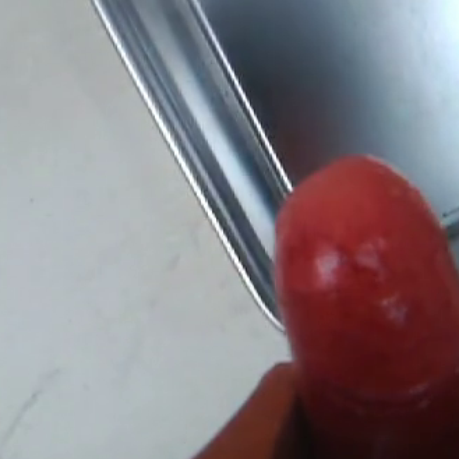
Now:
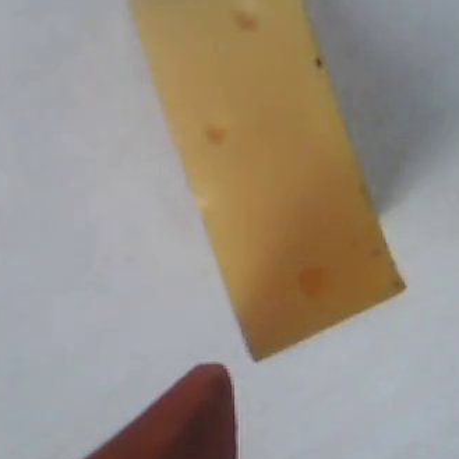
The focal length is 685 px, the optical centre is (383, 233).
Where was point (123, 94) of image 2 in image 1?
out of view
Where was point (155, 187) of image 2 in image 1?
out of view
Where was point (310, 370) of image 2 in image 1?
out of view
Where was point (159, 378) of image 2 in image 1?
out of view
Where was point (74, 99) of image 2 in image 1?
out of view
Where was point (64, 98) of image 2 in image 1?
out of view
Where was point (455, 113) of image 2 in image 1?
out of view
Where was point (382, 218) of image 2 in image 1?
out of view
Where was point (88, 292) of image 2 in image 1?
out of view
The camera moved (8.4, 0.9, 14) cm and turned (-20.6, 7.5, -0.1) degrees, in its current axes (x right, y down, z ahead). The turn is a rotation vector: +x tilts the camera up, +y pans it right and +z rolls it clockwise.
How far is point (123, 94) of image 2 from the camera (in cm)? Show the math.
Same point in image 1: out of view, so can't triangulate
Depth by eye ≈ 14.3 cm
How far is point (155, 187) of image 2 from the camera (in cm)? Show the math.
Same point in image 1: out of view, so can't triangulate
Depth by eye ≈ 15.6 cm
